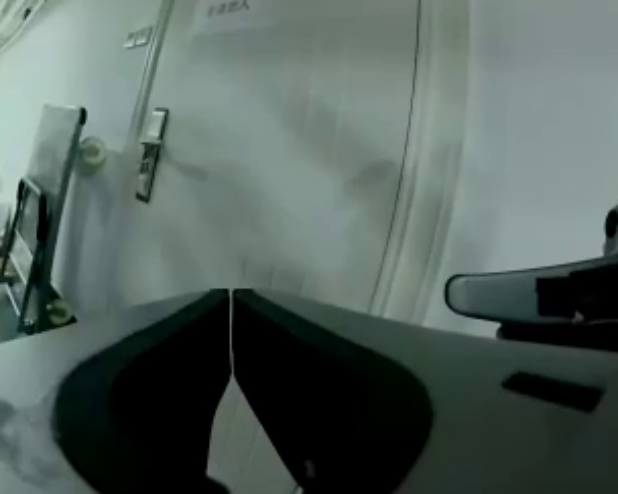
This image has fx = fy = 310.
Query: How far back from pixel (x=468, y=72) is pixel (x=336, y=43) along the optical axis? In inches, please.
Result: 3.6 in.
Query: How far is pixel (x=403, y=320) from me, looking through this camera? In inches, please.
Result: 24.7 in.
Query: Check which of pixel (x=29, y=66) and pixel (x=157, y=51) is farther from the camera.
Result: Pixel (x=29, y=66).
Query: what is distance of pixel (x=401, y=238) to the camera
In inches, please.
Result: 24.4 in.
